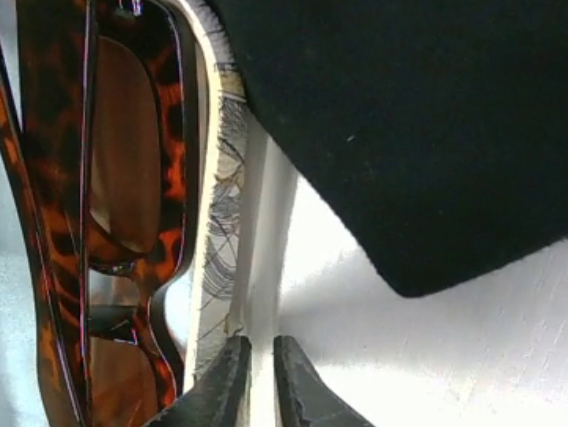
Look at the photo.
the black cloth at (491, 77) left-right relation to gripper = Right.
